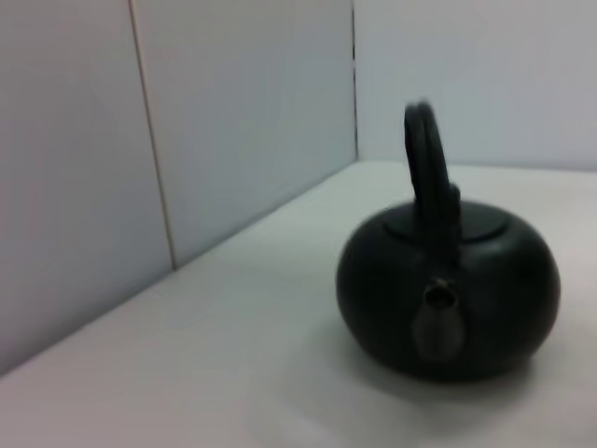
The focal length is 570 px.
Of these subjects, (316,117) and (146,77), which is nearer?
(146,77)

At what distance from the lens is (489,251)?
314 millimetres

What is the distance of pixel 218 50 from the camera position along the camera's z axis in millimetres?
540

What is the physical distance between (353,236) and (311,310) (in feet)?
0.29

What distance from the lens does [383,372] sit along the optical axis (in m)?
0.35

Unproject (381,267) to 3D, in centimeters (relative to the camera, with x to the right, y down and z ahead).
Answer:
(5.1, 2.4, 32.7)

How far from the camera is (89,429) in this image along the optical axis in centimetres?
32.8

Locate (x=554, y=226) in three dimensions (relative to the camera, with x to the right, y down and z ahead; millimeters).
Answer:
(251, 0, 549)

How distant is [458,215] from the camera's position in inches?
12.82

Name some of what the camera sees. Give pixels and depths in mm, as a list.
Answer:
- teapot (449, 289): 268 mm

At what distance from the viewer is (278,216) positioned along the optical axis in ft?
2.11

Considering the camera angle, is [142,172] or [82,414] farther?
[142,172]

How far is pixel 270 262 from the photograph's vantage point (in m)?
0.52

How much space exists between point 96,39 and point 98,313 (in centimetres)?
21.0

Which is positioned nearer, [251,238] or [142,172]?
[142,172]

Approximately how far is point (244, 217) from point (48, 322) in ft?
0.80

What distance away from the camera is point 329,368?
1.192 ft

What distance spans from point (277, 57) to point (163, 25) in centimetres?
17.7
